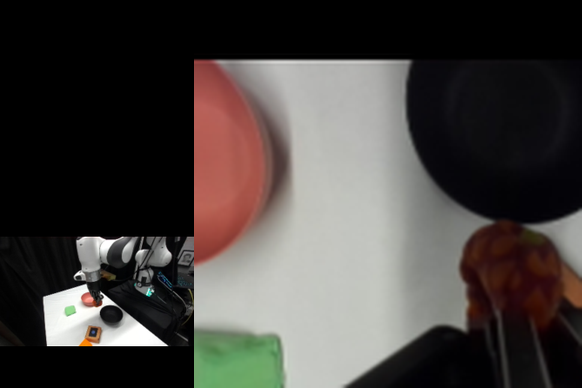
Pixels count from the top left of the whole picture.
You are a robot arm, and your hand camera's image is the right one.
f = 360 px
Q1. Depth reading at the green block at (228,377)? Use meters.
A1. 0.336 m.

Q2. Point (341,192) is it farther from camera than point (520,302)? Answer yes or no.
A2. Yes.

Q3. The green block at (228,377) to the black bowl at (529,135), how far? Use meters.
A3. 0.354 m.

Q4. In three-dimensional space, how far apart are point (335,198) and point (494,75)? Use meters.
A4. 0.179 m.

